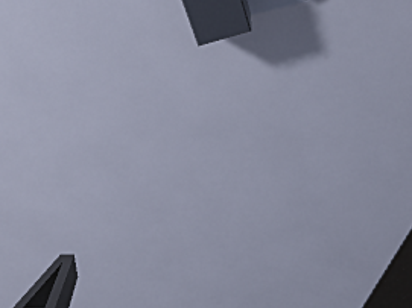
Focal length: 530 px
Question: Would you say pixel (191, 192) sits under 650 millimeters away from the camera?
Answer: yes

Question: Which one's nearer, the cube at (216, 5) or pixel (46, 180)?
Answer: the cube at (216, 5)

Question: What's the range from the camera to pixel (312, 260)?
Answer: approx. 508 millimeters

